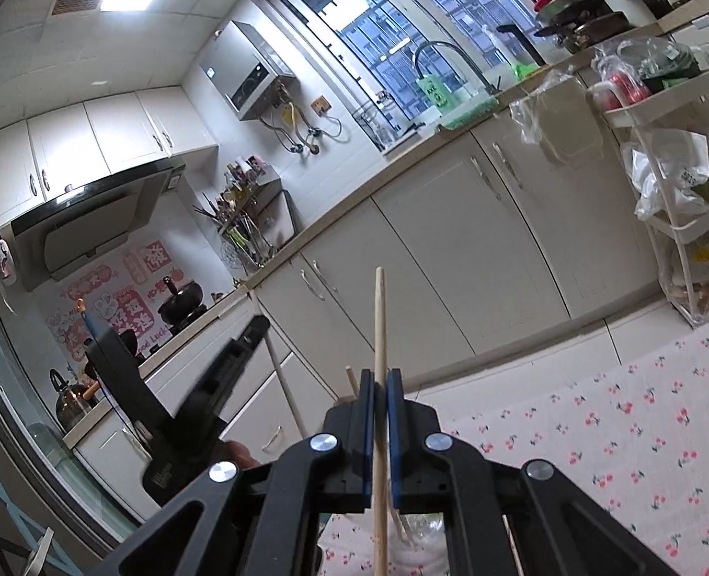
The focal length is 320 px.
How far away does point (498, 169) sit from the point where this was shot? -> 0.77 m.
In terms of distance from the camera, does point (125, 151) exceed the jar near (421, 524)? True or false? -> True.
How far away from the viewer does point (191, 160) sit? -> 1.71 m.
What distance is point (334, 262) from the camera at? -> 1.16 m.
Please report the distance between the lens and point (402, 116). -> 1.39 m.
Not the pixel distance, the real one: how far is the jar near (421, 524) from point (335, 363)? -> 1.18 m.
Distance, point (403, 110) to point (402, 116)? -> 0.03 m.
How far is point (334, 262) to point (125, 151)? -> 1.33 m.
